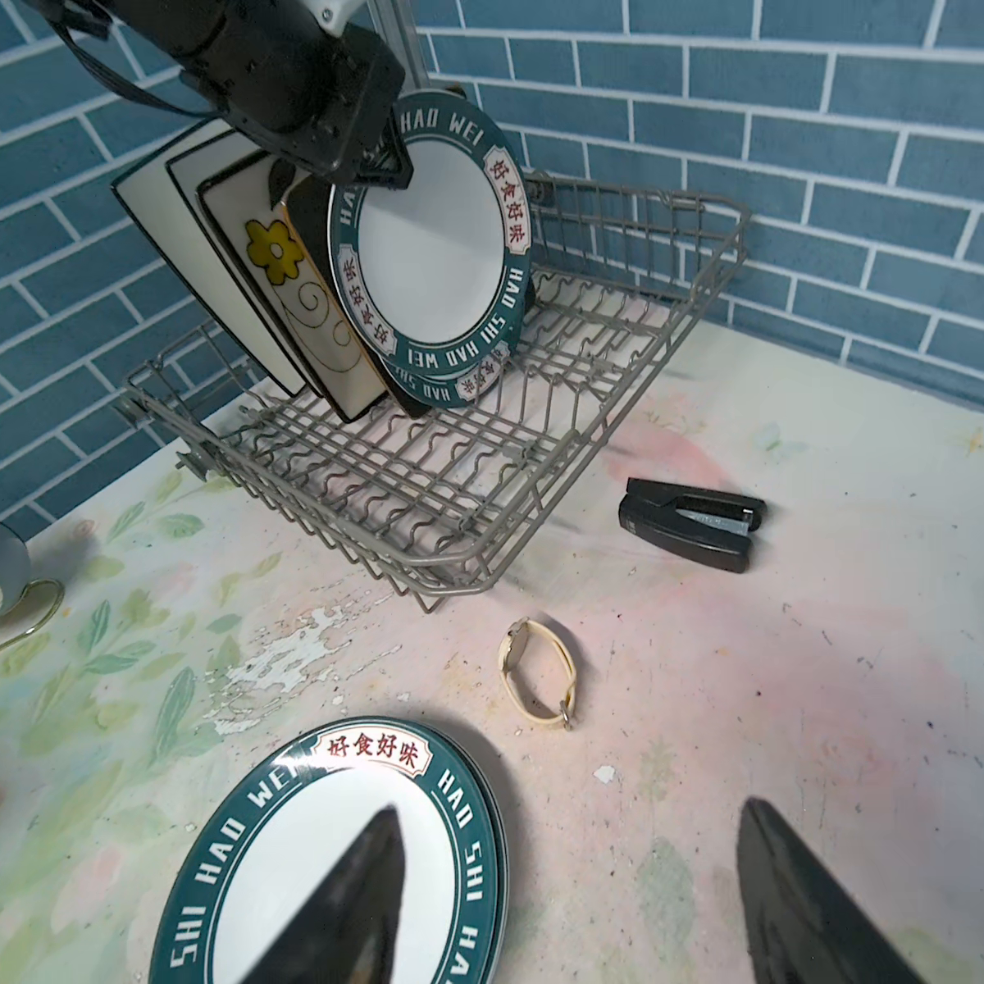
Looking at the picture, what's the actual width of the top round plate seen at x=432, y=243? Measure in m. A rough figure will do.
0.16 m
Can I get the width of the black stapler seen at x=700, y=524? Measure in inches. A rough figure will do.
2 in
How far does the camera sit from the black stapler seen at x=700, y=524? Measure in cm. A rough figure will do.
40 cm
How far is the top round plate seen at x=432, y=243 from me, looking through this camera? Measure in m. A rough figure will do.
0.42 m
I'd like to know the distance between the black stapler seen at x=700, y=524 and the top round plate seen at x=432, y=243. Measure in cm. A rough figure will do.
28 cm
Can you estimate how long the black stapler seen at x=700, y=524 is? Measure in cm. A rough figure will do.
9 cm
